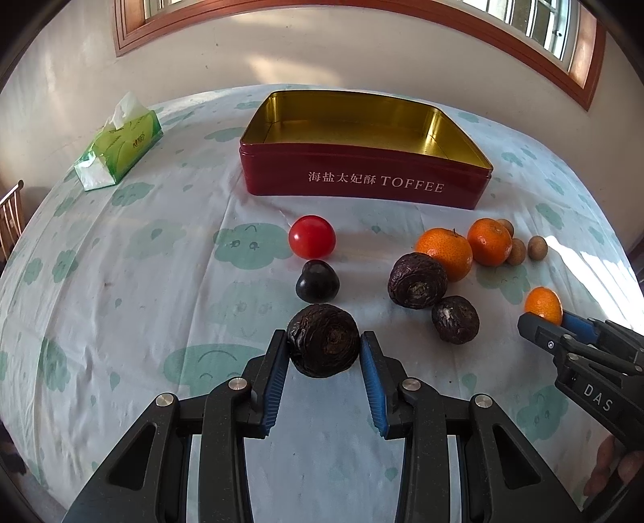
Operator: In a mirrored copy of this image, which would be further left, the green tissue pack or the oval orange fruit at (446, 246)?
[a] the green tissue pack
[b] the oval orange fruit
Robot: [b]
Operator: Listing them left to right as the camera sees them, which should I name first, the green tissue pack or the red tomato at (312, 237)?
[a] the green tissue pack
[b] the red tomato
Robot: [a]
Operator: If they were matching objects, which would take up more pixels in this wrist-camera shot, the dark wrinkled fruit at (323, 334) or the green tissue pack?
[a] the green tissue pack
[b] the dark wrinkled fruit
Robot: [b]
Operator: If the oval orange fruit at (446, 246) and the dark wrinkled fruit at (323, 334) swapped places, which way would the dark wrinkled fruit at (323, 334) have to move across the image, left or right?
[a] right
[b] left
Robot: [a]
